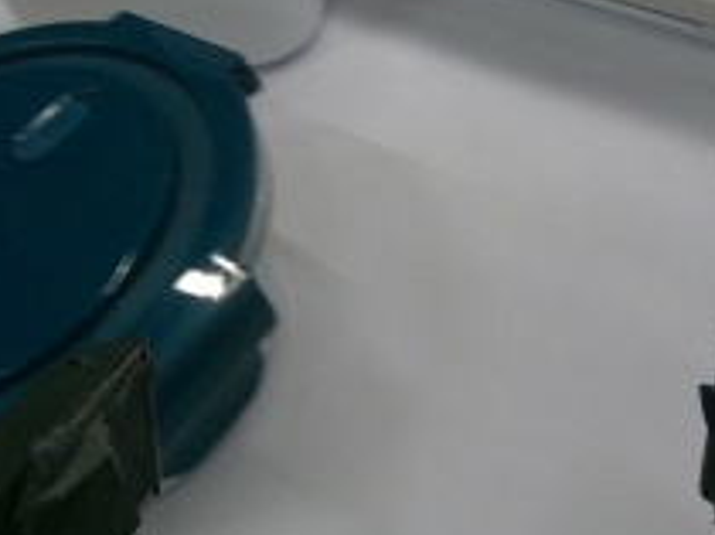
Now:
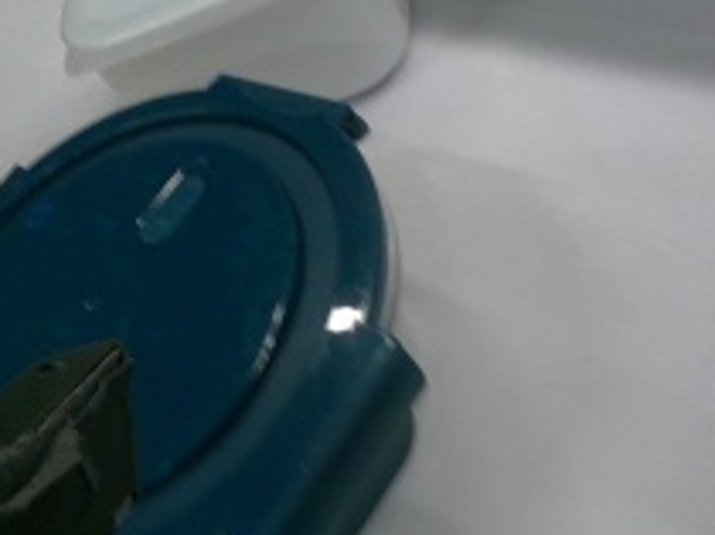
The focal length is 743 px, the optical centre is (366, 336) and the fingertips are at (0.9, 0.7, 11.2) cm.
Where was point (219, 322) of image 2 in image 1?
[80, 240]
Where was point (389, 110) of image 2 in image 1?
[293, 83]
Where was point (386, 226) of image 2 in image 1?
[261, 173]
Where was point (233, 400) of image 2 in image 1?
[83, 314]
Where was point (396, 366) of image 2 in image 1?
[249, 301]
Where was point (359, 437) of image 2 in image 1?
[202, 363]
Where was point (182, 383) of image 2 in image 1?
[30, 290]
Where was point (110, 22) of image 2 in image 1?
out of view
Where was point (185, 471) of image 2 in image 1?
[23, 377]
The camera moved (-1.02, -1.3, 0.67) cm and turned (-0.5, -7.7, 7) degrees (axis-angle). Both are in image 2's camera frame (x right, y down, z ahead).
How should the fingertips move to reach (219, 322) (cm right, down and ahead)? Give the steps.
Match in image 1: (80, 240)
Lens distortion: small
Corrected for the turn = (80, 240) rotated by (0.5, 7.7, -7) degrees = (180, 266)
Parallax in y = 266 - 322 = -56 px
Pixels from centre = 266 - 336 = -70 px
Depth = (focal length * move down - pixels from centre * move ahead) / parallax = (743 * (-1.3) - (-70) * 0.67) / (-56) = (-965.9 - (-46.9)) / (-56) = -919 / (-56) = 16.4 cm
Right of the camera = (x - centre x) * depth / focal length = (219 - 366) * 16.4 / 743 = -3.2 cm
Down from the camera = (y - centre y) * depth / focal length = (322 - 336) * 16.4 / 743 = -0.3 cm
From the fingertips = (right, down, depth) - fingertips = (-3.2, -0.3, 16.4) - (0.9, 0.7, 11.2) = (-4.1, -1.0, 5.2) cm
Between the fingers? no
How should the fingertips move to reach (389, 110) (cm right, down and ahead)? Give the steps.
Match in image 1: (293, 83)
Lens distortion: small
Corrected for the turn = (293, 83) rotated by (0.5, 7.7, -7) degrees = (362, 82)
Parallax in y = 82 - 110 = -28 px
Pixels from centre = 82 - 336 = -254 px
Depth = (focal length * move down - pixels from centre * move ahead) / parallax = (743 * (-1.3) - (-254) * 0.67) / (-28) = (-965.9 - (-170.18)) / (-28) = -795.72 / (-28) = 28.4 cm
Right of the camera = (x - centre x) * depth / focal length = (389 - 366) * 28.4 / 743 = 0.9 cm
Down from the camera = (y - centre y) * depth / focal length = (110 - 336) * 28.4 / 743 = -8.6 cm
From the fingertips = (right, down, depth) - fingertips = (0.9, -8.6, 28.4) - (0.9, 0.7, 11.2) = (0.0, -9.3, 17.2) cm
Between the fingers? no
